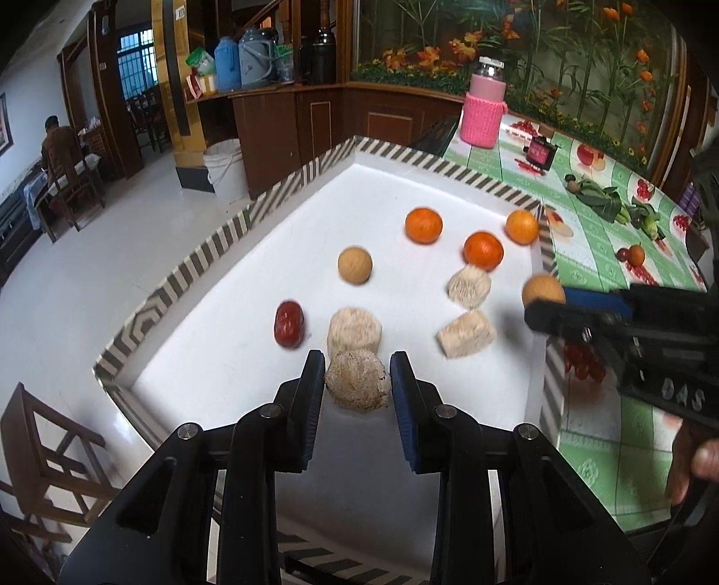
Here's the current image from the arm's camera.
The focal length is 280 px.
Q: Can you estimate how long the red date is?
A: About 2.8 cm.
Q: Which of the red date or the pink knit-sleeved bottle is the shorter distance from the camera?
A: The closer one is the red date.
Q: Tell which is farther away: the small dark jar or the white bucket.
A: I'd go with the white bucket.
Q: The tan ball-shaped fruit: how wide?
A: Just about 2.3 cm.
